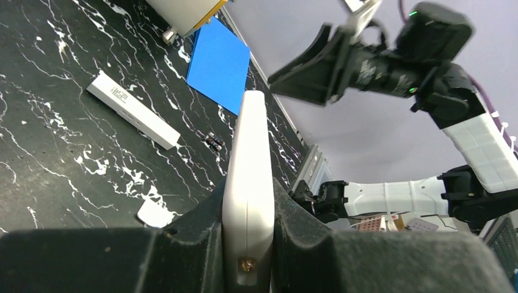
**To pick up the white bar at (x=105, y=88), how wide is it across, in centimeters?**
3.3 centimeters

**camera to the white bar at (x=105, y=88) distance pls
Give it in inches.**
14.9 inches

